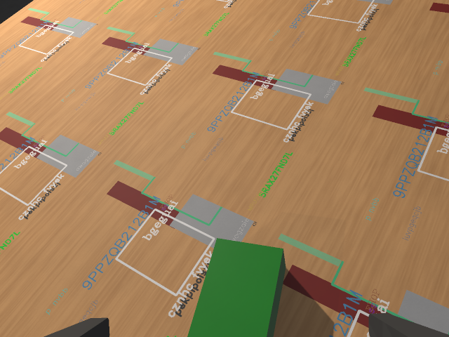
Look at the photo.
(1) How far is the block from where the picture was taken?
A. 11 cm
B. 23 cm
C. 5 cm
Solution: B. 23 cm
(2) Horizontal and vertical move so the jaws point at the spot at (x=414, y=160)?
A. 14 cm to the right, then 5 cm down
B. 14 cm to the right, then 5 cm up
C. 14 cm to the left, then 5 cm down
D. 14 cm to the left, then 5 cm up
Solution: B. 14 cm to the right, then 5 cm up
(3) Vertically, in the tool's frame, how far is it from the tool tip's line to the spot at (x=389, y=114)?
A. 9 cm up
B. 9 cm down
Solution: A. 9 cm up
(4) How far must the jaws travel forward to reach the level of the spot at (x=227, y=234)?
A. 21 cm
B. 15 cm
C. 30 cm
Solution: B. 15 cm
